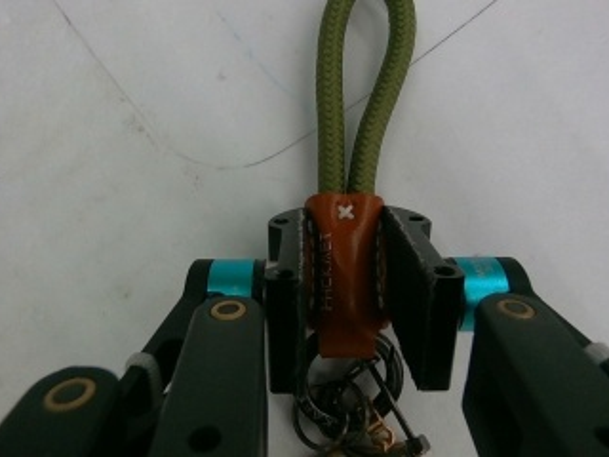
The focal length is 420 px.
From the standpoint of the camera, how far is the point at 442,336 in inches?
2.84

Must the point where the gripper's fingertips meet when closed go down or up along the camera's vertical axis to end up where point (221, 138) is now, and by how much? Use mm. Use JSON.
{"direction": "up", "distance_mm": 32}

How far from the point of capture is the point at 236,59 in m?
0.12

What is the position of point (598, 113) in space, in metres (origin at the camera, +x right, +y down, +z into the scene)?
(0.085, -0.033, 0.119)

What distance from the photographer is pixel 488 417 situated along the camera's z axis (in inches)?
2.64

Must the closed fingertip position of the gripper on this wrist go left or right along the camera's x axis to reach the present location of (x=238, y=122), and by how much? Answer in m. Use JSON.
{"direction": "left", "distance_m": 0.027}

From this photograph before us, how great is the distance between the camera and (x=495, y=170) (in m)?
0.12

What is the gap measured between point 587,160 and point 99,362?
0.15m

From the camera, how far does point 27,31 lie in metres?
0.12

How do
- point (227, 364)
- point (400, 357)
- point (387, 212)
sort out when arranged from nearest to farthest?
point (227, 364) < point (387, 212) < point (400, 357)

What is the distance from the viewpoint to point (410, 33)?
99 millimetres

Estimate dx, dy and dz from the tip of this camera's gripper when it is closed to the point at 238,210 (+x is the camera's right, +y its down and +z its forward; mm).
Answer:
(-26, -11, 2)

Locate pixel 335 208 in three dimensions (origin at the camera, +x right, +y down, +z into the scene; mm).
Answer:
(7, -4, 89)

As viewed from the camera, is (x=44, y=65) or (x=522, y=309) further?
(x=44, y=65)

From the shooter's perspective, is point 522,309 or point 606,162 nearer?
point 522,309

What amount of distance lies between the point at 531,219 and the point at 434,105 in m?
0.04

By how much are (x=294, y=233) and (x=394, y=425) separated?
0.06 m

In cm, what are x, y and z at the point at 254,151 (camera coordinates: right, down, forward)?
(-1.4, -2.2, 11.7)

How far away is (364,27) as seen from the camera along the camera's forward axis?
122 mm

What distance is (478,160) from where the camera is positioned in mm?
117

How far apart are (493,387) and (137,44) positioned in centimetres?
12.5

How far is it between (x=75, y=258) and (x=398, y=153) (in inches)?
3.71

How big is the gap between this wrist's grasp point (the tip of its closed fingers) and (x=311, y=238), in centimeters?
2.3

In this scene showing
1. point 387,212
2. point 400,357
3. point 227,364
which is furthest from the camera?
point 400,357

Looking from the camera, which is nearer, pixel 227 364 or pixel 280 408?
pixel 227 364

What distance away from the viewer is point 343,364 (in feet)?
0.35
